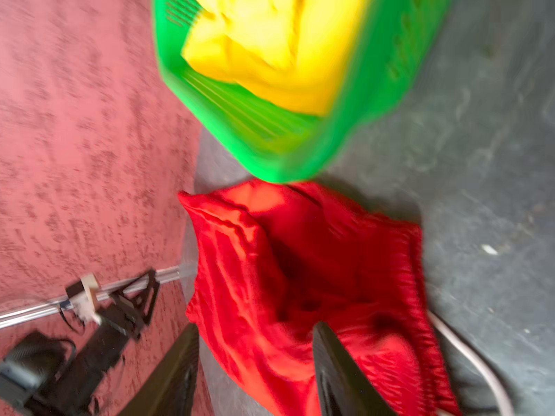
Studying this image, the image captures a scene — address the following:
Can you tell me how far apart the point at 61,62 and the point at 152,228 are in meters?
0.469

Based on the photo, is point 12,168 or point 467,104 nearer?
point 467,104

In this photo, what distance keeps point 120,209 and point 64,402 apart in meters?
0.390

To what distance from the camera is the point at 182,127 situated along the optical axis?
0.500 metres

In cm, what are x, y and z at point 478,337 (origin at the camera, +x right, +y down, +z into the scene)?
(11.7, 7.1, 15.3)

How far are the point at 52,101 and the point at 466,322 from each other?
566 millimetres

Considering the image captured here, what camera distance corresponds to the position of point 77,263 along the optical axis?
0.639 metres

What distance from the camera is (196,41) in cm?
30.0

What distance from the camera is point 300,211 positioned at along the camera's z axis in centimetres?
24.1

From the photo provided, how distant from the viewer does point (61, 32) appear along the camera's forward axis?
29.3 centimetres

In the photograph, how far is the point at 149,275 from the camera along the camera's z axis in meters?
0.416

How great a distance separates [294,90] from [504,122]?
142 millimetres

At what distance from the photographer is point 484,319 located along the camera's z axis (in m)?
0.150

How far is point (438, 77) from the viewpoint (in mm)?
149

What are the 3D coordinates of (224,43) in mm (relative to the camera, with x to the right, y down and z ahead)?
(-68, -195, 285)

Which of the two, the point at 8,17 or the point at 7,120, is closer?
the point at 8,17

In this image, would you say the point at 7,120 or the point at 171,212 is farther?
the point at 171,212

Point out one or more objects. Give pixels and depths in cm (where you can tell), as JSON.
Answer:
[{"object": "green perforated basket", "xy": [283, 154]}, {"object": "yellow shorts", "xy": [266, 47], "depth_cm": 21.6}]
